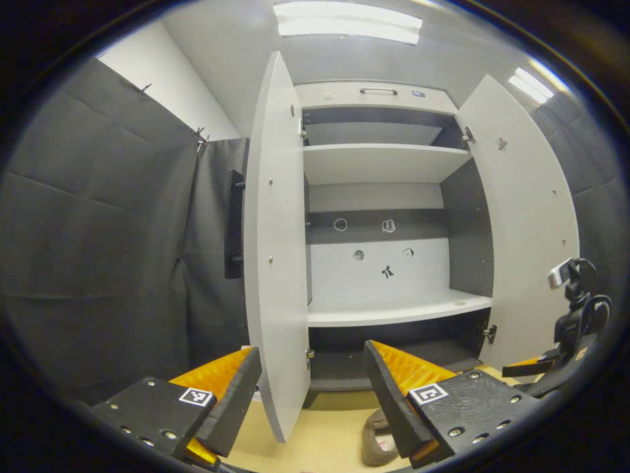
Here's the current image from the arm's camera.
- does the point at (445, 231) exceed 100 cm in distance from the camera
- No
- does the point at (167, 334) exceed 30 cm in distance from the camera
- Yes
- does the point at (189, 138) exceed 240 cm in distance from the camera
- No
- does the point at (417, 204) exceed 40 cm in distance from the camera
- Yes
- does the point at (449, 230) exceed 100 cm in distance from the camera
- No
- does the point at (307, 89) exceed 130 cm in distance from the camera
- No
